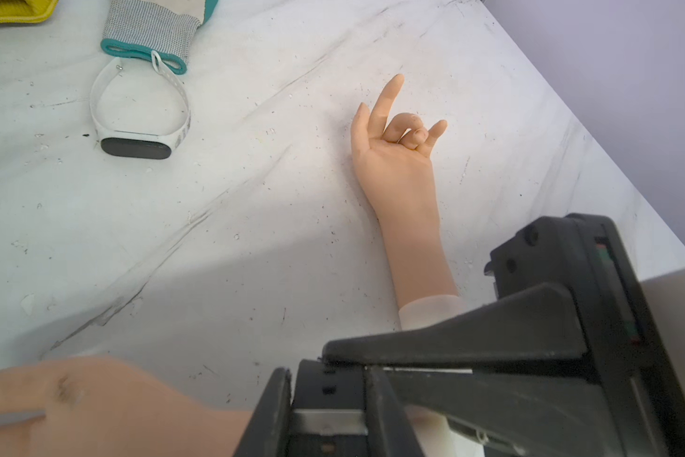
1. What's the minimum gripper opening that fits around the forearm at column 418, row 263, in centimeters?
4.4
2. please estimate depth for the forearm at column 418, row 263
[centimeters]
24.6
